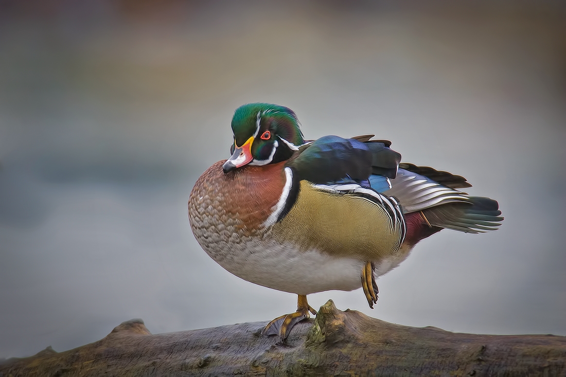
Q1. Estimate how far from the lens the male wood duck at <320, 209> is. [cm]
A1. About 88.5 centimeters.

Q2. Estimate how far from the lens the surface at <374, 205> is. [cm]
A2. About 90.8 centimeters.

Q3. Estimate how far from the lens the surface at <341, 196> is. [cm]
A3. About 90.1 centimeters.

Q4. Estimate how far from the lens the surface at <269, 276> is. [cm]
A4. About 89.6 centimeters.

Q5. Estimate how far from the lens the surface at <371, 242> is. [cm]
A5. About 90.7 centimeters.

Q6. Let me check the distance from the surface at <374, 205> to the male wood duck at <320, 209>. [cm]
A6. About 6.9 centimeters.

